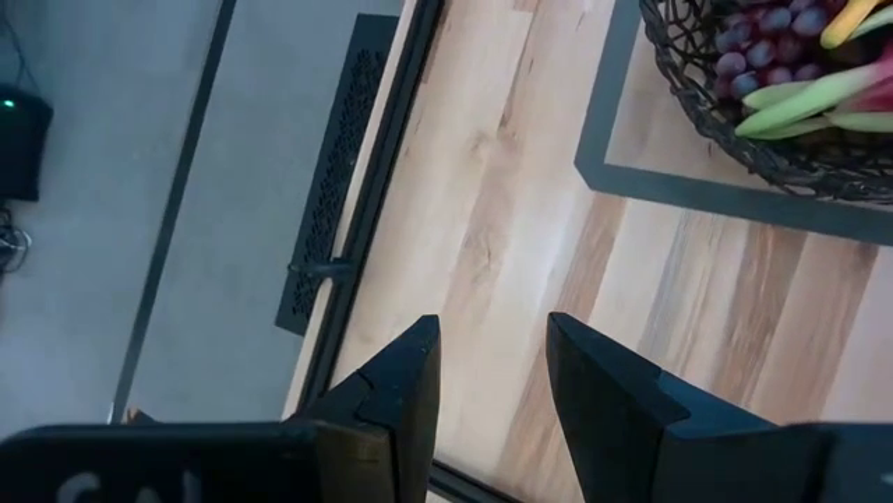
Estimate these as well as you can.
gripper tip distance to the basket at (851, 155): 36.5 cm
